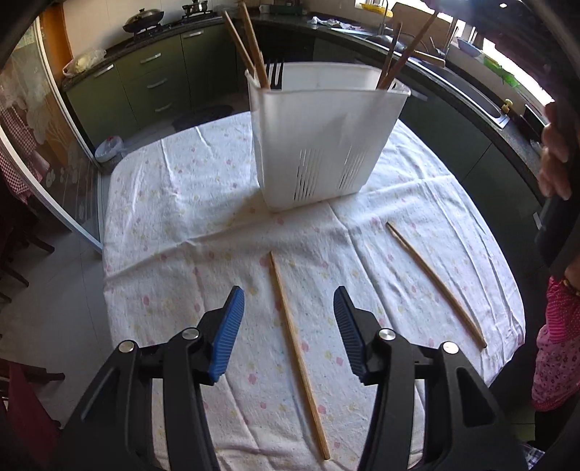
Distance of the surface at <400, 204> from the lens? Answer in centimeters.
28.8 centimeters
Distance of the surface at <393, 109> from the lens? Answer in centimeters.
16.7 centimeters
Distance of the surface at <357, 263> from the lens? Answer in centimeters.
24.4 centimeters
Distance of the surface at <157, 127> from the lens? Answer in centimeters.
141.0 centimeters
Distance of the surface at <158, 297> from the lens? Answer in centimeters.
21.2 centimeters
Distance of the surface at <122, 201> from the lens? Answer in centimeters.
26.8 centimeters
